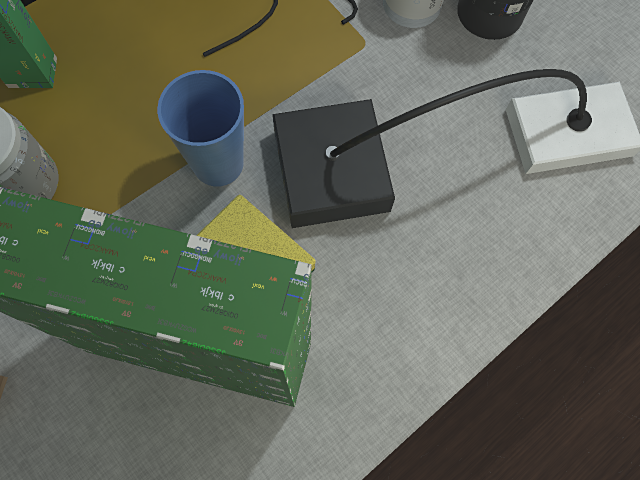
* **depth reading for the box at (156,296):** 34.0cm.
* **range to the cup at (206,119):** 62.7cm.
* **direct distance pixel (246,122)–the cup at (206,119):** 6.0cm.
